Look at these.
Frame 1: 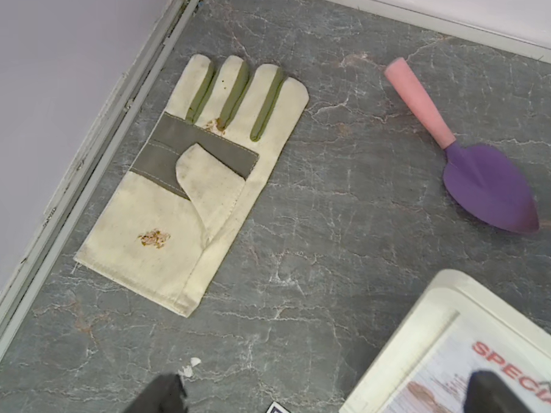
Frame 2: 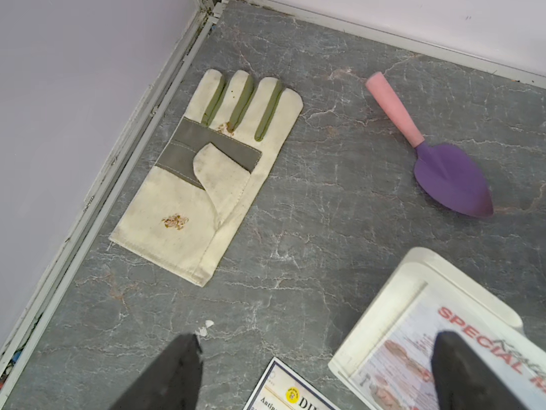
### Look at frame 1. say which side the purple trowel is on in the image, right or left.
right

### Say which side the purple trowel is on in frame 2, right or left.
right

